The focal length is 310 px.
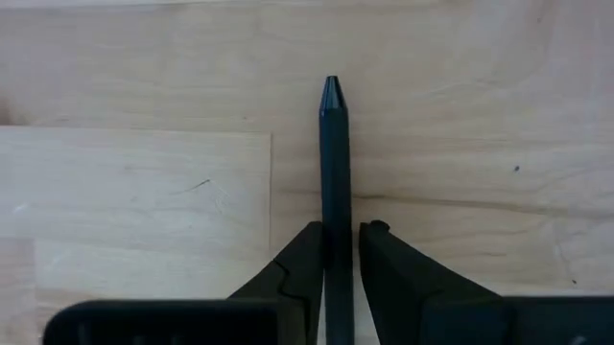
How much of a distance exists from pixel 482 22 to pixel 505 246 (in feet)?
0.244

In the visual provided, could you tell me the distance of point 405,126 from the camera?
0.105 meters

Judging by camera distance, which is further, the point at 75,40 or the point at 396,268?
the point at 75,40

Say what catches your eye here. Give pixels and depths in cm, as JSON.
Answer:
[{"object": "black pen", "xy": [335, 182], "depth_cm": 9.7}]

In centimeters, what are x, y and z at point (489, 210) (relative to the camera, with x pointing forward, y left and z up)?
(10.4, -6.0, -1.2)

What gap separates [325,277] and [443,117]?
65mm

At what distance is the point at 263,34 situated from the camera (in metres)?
0.111

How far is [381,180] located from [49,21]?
14.1cm

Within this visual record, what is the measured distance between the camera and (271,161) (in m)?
0.111

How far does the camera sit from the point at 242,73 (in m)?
0.113

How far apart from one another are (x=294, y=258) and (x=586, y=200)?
0.097 metres

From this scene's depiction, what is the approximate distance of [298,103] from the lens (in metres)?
0.111

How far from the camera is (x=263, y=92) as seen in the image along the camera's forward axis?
11.2cm

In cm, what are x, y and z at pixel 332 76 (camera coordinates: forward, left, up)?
(10.5, -0.8, 3.4)

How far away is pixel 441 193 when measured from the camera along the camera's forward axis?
0.345 feet

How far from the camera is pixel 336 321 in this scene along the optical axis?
101mm

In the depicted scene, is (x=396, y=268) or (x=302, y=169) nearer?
(x=396, y=268)
